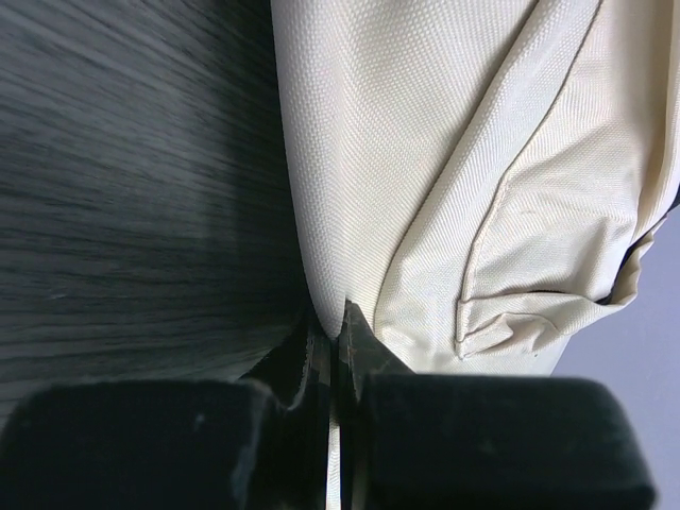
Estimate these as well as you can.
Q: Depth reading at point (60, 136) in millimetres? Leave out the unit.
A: 73
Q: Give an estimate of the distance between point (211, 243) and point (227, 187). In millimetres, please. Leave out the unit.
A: 15
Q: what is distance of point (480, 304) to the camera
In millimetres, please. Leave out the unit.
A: 186
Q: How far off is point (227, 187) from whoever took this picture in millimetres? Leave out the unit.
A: 106
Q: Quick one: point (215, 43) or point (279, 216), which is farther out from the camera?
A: point (279, 216)
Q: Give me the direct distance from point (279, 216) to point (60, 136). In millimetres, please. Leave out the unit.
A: 61
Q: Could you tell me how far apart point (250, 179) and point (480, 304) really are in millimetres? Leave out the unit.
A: 122
